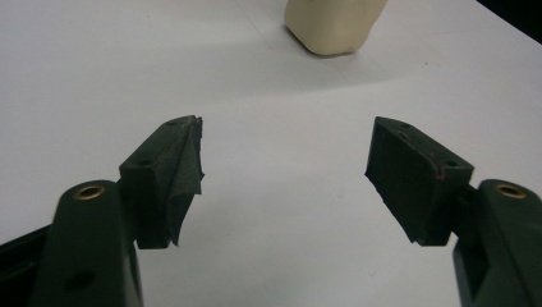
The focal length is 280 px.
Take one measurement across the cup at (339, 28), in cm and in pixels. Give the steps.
True size ≈ 9.0 cm
Edges: (288, 28), (371, 28)
Size in pixels = 371 − 288 = 83 px
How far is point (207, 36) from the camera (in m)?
0.286
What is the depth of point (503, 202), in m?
0.066
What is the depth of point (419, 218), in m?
0.083
